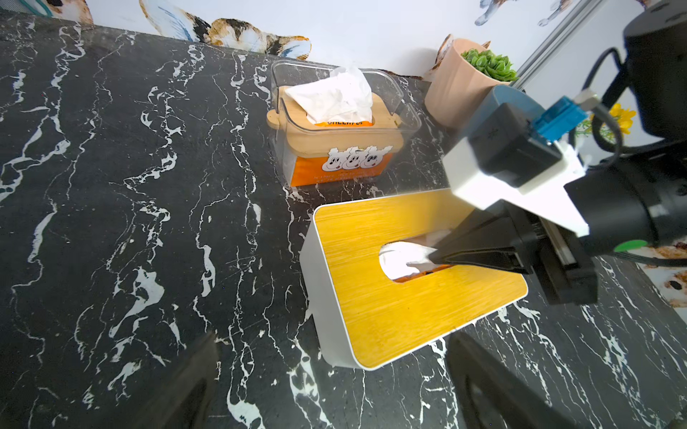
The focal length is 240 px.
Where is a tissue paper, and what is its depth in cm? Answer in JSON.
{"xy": [335, 99], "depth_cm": 27.8}
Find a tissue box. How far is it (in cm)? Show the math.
Location: (320, 152)
Opposite edges: (267, 121), (411, 135)
Apparent size = √((411 − 267)² + (135 − 121)²) = 145 px
Physical size ≈ 18.1 cm
Depth = focal length × physical size ÷ apparent size = 240 × 18.1 ÷ 145 = 30.0 cm
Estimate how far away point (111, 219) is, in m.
0.245
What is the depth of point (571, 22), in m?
0.608
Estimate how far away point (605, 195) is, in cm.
16.3
